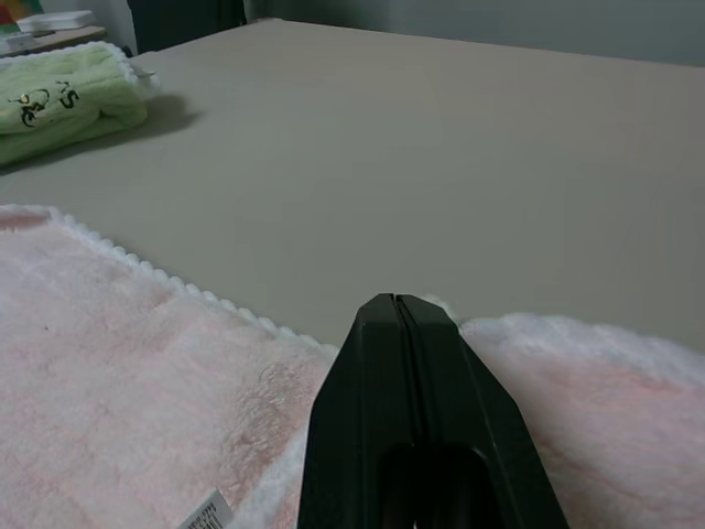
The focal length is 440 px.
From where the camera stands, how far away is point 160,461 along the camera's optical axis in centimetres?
12.0

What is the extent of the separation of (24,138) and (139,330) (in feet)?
0.83

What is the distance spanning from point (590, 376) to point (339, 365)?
59 millimetres

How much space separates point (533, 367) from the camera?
3.78 inches

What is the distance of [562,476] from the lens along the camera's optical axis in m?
0.08

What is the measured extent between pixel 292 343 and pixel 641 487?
0.10 metres

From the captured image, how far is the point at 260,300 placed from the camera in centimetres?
17.4

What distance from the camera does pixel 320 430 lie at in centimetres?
6.1

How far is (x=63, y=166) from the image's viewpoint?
317mm

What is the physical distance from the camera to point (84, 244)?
0.22 m

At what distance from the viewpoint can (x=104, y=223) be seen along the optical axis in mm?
241

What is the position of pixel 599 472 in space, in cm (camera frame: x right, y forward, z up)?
(4.6, 7.8, -3.8)

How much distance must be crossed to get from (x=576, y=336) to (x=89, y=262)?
20.6cm

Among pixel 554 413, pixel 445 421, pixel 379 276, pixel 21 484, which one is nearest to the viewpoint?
pixel 445 421

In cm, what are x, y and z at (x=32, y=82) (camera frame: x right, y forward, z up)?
(-24.9, 34.2, 14.5)

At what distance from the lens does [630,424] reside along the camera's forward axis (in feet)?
0.28

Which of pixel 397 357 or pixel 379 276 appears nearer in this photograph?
pixel 397 357

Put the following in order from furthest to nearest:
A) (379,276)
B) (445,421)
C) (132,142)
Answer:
(132,142)
(379,276)
(445,421)

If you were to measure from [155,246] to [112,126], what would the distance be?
0.667 ft

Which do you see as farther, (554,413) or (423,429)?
(554,413)

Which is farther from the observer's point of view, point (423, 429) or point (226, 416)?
point (226, 416)

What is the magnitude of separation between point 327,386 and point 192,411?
8.0cm

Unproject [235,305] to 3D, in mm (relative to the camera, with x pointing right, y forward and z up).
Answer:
(-44, 172, -16)
